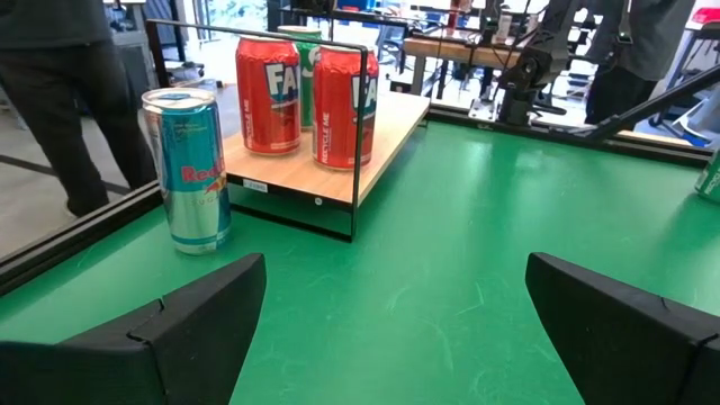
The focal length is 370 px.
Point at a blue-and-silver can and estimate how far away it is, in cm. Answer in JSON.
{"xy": [192, 169], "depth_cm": 28.7}
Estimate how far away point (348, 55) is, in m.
0.333
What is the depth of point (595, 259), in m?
0.380
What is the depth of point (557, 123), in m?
0.732
